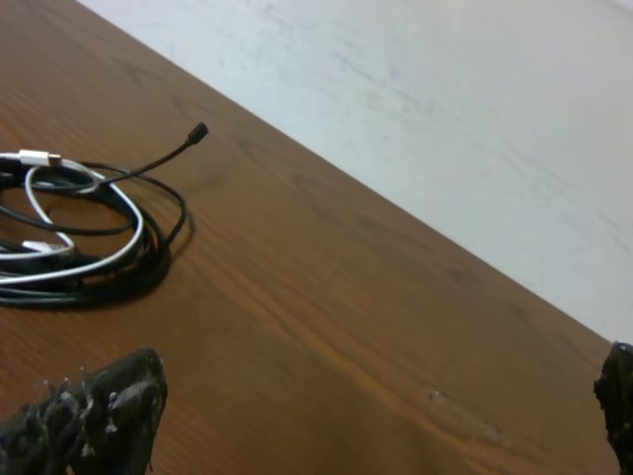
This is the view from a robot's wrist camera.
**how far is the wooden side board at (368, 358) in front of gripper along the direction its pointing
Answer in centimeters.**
20.7

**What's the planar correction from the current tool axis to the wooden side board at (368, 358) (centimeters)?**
0.8 to the left, 16.7 down

